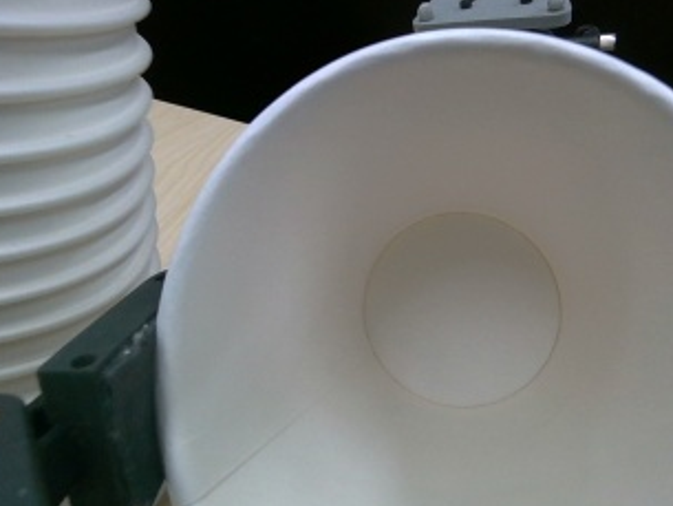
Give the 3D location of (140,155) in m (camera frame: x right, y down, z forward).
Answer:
(-0.054, -0.027, 0.136)

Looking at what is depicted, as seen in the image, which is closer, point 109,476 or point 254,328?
point 109,476

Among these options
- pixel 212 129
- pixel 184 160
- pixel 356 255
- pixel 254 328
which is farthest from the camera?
pixel 212 129

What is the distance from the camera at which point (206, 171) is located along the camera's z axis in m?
0.463

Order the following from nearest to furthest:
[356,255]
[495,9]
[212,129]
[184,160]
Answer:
1. [356,255]
2. [495,9]
3. [184,160]
4. [212,129]

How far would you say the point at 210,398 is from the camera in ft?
0.257

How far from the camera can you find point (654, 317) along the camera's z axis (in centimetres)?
7.8

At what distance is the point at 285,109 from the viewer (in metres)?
0.069

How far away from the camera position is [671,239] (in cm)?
7.0

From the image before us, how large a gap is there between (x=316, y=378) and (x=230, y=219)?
0.042m

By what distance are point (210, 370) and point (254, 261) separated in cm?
1.9

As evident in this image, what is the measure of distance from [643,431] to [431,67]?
0.070 m

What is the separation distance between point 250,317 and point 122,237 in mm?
70

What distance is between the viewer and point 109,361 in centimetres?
6.4

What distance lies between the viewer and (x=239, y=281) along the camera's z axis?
81mm

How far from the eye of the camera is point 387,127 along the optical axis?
7.9 centimetres

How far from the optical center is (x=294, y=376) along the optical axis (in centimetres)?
9.5

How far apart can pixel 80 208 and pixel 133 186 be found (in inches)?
0.72

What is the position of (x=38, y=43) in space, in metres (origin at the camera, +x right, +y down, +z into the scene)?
(-0.060, -0.042, 0.101)

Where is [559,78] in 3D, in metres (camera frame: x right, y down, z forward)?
(0.031, -0.024, 0.063)

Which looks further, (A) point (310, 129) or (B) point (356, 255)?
(B) point (356, 255)

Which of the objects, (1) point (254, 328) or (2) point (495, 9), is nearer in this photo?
(1) point (254, 328)

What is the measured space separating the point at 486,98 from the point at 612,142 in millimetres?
20
